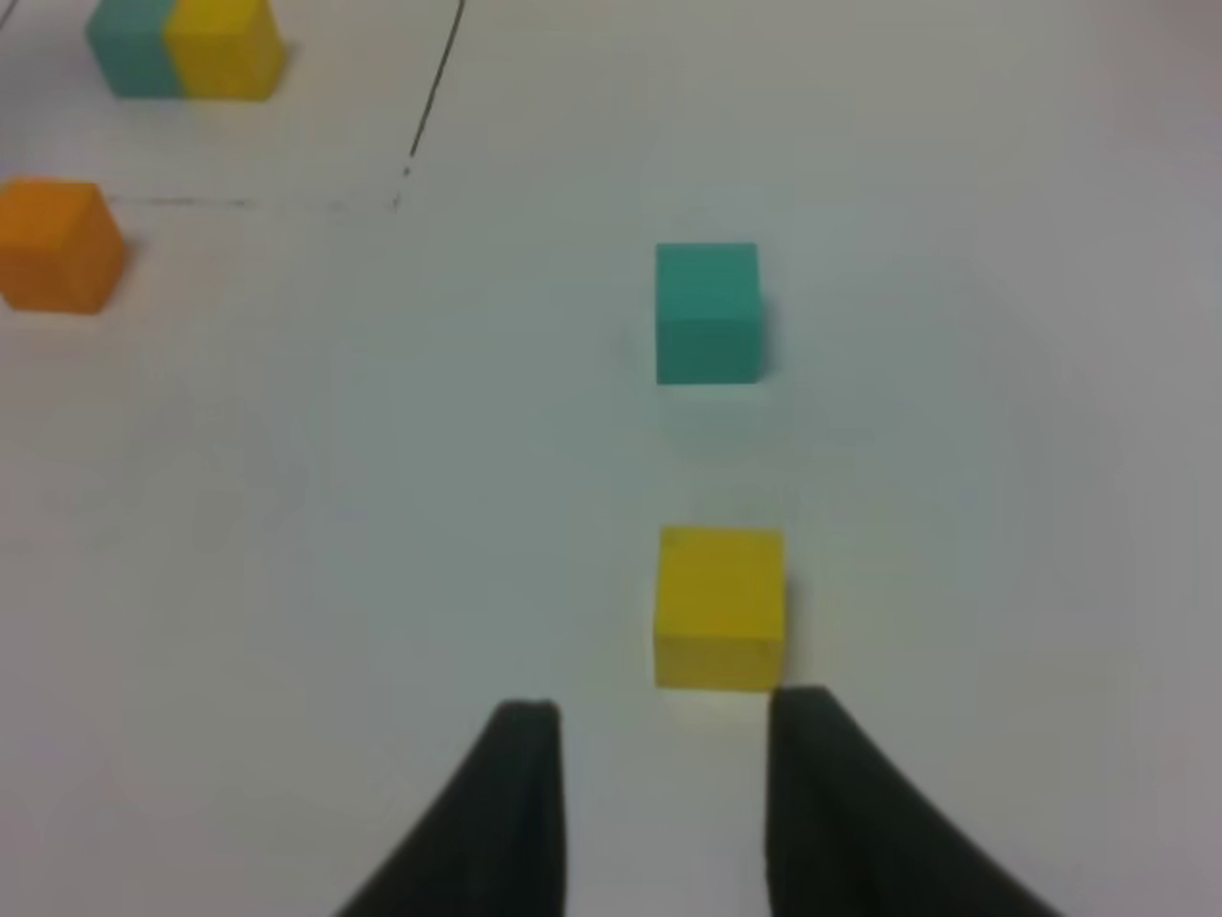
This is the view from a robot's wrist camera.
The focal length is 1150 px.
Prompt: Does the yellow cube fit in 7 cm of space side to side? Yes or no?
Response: Yes

